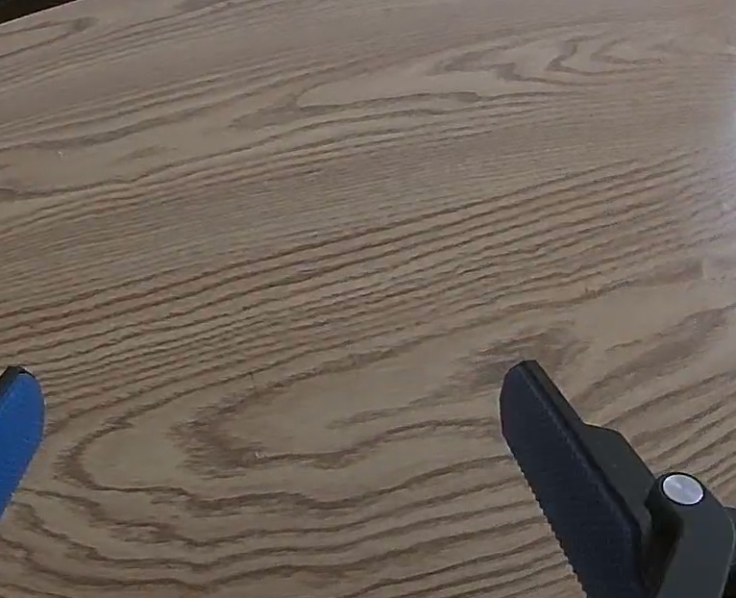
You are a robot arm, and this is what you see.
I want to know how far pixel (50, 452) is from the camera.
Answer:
It's about 20 centimeters away.
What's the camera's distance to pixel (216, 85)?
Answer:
That's 32 centimeters.
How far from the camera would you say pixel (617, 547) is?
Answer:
Maybe 8 centimeters.
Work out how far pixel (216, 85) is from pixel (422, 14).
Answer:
Approximately 15 centimeters.
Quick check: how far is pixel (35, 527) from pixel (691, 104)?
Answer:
That's roughly 41 centimeters.
